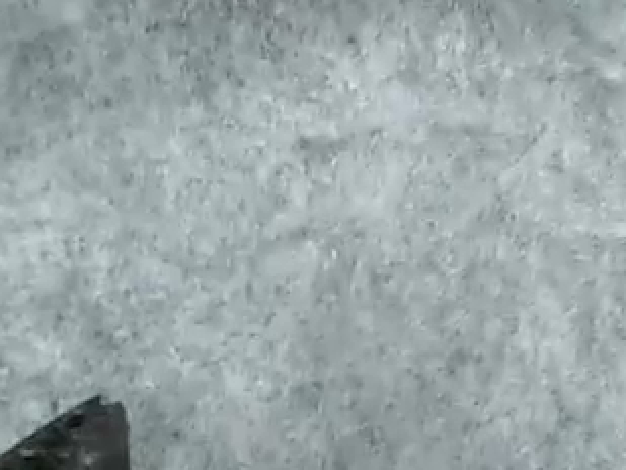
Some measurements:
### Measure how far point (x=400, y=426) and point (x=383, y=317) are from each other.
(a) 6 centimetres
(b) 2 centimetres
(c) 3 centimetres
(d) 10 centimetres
(b)

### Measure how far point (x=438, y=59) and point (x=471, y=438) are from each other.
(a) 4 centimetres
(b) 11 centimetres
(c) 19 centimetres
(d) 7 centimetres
(d)

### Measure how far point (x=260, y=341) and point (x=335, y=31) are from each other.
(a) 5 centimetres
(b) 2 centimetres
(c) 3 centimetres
(a)

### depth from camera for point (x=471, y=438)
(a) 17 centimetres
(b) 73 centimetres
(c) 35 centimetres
(a)

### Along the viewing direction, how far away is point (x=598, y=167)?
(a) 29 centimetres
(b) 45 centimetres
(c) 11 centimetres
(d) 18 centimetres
(d)

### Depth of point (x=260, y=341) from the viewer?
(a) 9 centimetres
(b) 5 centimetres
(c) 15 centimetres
(c)

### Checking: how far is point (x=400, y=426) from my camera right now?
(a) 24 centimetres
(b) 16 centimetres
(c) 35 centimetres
(b)

